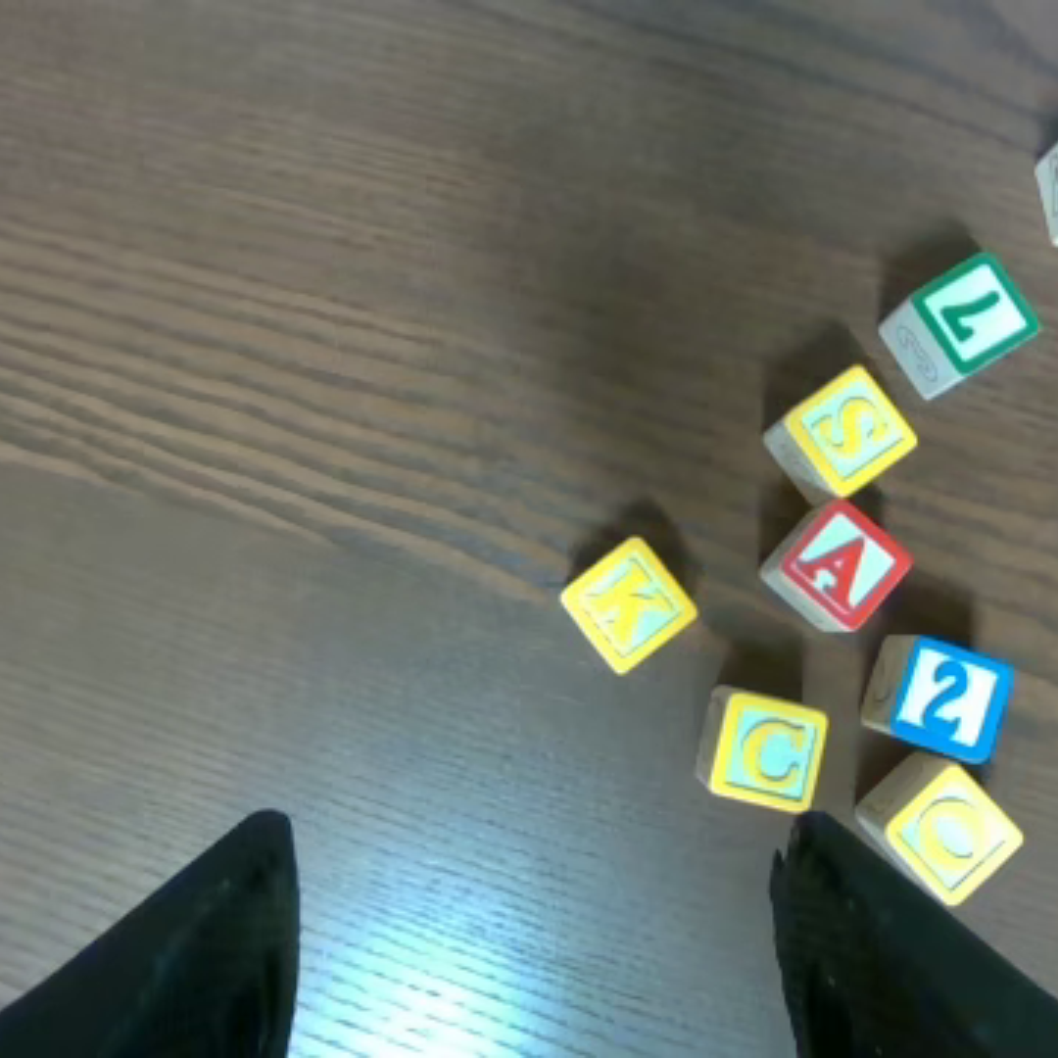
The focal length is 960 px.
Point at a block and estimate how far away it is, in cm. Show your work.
Pixel: (962, 321)
Edges: (930, 282), (984, 366)
Size in the image = sqrt((984 - 930)^2 + (366 - 282)^2) = 100 px
True size: about 3.0 cm
Depth = focal length * true size / size in the image = 960 * 3.0 / 100 = 28.8 cm
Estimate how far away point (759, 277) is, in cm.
32.0
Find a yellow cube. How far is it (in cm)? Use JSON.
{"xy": [936, 821], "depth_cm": 27.1}
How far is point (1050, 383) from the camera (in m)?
0.313
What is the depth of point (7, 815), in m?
0.310
